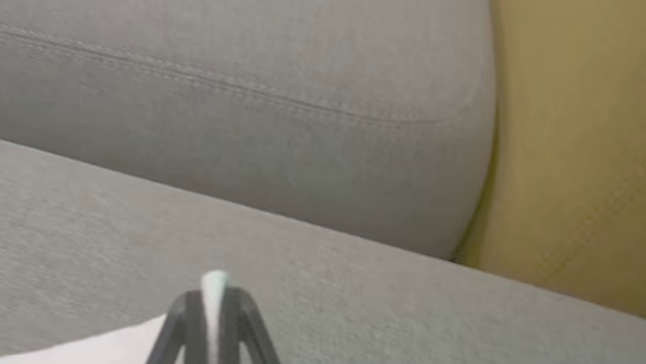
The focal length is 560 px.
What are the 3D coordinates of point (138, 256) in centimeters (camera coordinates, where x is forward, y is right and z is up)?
(21.2, -7.2, -2.9)

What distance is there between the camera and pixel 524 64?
0.469 m

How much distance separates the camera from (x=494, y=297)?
255mm

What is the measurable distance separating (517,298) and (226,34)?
239 mm

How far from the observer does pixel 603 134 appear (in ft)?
1.186

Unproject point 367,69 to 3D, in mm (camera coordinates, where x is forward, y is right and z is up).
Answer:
(397, 27, 73)

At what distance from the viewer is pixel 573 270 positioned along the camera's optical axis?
377 millimetres

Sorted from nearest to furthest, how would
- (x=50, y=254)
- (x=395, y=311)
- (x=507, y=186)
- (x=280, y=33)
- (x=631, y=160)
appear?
(x=50, y=254)
(x=395, y=311)
(x=631, y=160)
(x=280, y=33)
(x=507, y=186)

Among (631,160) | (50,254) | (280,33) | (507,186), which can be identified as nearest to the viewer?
(50,254)

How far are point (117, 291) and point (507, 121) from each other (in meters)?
0.348

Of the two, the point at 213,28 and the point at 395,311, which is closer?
the point at 395,311

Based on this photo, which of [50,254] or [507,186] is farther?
[507,186]

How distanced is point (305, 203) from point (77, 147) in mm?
161

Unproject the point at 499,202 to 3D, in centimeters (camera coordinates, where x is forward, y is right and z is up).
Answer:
(43.7, 12.3, -1.6)

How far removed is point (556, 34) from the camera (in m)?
0.440

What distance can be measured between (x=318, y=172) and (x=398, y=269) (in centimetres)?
14.3

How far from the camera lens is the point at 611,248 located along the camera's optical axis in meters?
0.359

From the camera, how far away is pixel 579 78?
0.395m

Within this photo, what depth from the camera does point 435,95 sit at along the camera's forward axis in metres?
0.409

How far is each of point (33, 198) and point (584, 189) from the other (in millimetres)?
309

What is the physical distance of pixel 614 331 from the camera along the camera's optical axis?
261mm

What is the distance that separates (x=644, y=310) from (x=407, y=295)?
0.647ft

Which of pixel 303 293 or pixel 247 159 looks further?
pixel 247 159
